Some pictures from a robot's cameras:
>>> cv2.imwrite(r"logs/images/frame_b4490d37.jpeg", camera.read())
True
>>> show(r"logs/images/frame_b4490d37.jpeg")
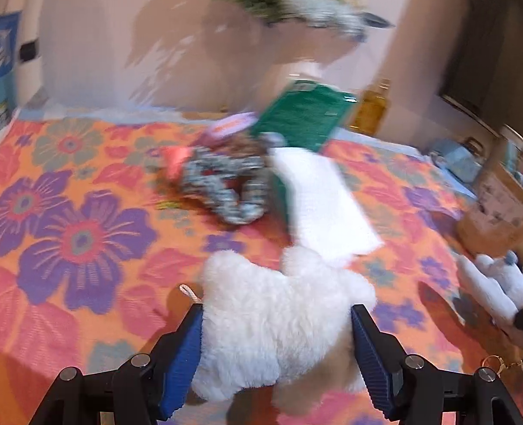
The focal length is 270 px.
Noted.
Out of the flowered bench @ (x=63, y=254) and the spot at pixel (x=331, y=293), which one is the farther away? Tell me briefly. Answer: Probably the flowered bench @ (x=63, y=254).
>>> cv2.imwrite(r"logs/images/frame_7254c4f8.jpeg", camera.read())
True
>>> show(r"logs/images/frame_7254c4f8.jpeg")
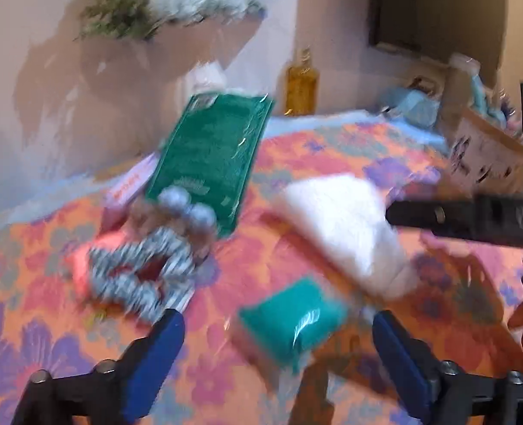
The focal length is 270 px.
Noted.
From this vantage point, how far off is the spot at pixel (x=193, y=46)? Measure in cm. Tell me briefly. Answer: About 23.8 centimetres.
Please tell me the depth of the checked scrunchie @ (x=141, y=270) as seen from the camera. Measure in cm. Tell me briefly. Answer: Roughly 15.8 centimetres from the viewpoint.
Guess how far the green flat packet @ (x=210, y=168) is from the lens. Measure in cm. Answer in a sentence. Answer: I'd estimate 22.3 centimetres.
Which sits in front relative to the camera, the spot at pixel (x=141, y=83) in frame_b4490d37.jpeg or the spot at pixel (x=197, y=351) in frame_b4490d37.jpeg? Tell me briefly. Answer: The spot at pixel (x=197, y=351) in frame_b4490d37.jpeg, I think.
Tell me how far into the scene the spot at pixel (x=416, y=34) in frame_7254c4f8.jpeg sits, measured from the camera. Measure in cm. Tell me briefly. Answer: Maybe 37.9 centimetres.
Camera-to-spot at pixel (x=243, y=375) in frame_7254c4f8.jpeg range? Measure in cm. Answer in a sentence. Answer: The camera is 12.9 centimetres from the spot at pixel (x=243, y=375) in frame_7254c4f8.jpeg.
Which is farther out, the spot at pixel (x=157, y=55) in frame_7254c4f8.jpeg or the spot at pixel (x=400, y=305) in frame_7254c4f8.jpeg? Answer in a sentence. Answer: The spot at pixel (x=157, y=55) in frame_7254c4f8.jpeg, it's more distant.
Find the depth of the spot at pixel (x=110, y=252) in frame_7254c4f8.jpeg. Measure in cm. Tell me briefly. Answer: About 14.8 centimetres.
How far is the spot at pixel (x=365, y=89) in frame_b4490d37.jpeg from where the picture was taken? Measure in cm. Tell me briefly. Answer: 47.5 centimetres or so.
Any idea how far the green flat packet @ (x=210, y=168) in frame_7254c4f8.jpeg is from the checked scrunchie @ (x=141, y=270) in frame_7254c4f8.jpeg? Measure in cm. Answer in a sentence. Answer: The distance is about 10.4 centimetres.
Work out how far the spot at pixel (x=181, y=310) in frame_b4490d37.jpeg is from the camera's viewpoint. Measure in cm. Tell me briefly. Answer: About 14.5 centimetres.
